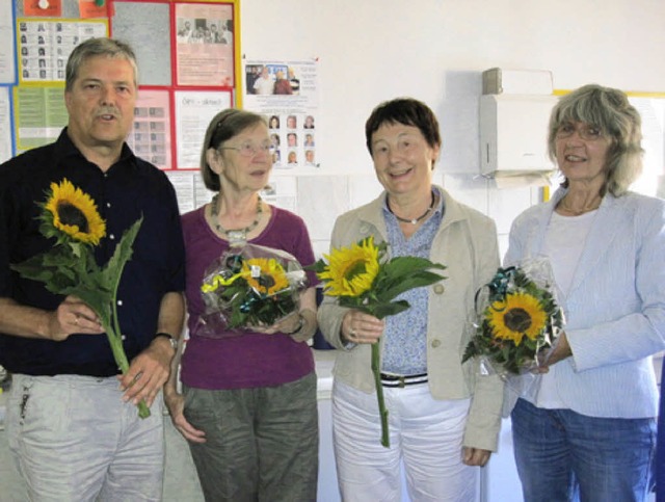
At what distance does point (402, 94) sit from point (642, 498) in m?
1.82

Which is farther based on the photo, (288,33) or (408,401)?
(288,33)

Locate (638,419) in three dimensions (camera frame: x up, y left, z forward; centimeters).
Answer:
(-39, -71, 150)

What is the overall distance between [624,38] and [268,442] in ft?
8.11

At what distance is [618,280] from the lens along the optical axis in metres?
1.52

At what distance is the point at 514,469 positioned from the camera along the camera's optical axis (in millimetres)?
2289

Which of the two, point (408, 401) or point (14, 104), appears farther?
point (14, 104)

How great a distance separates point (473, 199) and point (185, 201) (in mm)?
1245

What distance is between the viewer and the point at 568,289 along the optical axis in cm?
156

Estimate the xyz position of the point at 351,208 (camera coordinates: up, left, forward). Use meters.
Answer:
(0.18, -0.08, 2.72)

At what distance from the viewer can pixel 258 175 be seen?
1.74m

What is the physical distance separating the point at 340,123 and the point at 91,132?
4.42 feet

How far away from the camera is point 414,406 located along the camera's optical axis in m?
1.53

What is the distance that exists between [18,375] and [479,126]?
2084 mm

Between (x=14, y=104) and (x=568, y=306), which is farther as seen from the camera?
(x=14, y=104)

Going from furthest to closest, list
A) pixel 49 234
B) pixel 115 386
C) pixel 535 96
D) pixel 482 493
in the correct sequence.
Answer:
pixel 535 96, pixel 482 493, pixel 115 386, pixel 49 234

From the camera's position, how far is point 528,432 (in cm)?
160

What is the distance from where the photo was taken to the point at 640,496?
149 cm

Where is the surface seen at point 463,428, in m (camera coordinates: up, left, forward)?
(-0.43, -0.32, 1.55)

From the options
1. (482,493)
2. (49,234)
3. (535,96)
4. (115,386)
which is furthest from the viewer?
(535,96)

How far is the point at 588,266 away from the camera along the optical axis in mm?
1531

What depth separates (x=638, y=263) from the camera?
1513 millimetres

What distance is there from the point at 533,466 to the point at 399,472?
13.1 inches
